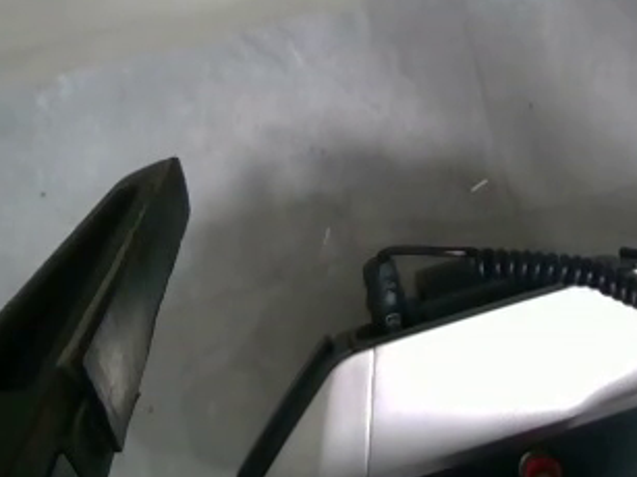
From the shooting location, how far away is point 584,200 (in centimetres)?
71.2

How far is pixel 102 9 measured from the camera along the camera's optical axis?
17.76 inches

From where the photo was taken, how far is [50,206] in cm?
68.1

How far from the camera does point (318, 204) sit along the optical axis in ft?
2.288

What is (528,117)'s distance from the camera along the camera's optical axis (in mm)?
703

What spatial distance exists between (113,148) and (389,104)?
0.905 ft

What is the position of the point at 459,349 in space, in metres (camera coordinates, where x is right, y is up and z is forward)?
(0.098, -0.076, 0.461)

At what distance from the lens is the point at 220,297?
0.700 metres

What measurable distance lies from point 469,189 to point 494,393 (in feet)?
0.949

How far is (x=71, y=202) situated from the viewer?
682mm

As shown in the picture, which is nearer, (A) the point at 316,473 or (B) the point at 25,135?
(A) the point at 316,473

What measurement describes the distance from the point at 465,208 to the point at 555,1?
0.800ft

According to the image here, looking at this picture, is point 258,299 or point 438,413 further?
point 258,299

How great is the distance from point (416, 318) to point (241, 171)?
0.918ft

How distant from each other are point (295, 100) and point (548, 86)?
27.1cm

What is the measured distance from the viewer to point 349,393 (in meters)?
0.471

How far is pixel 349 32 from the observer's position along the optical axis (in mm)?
685

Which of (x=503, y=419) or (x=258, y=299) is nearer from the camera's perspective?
(x=503, y=419)

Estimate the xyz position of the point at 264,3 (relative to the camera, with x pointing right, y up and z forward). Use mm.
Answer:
(-41, 185, 531)

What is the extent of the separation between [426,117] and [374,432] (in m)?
0.351

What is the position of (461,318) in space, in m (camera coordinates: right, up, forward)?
(0.099, -0.054, 0.459)
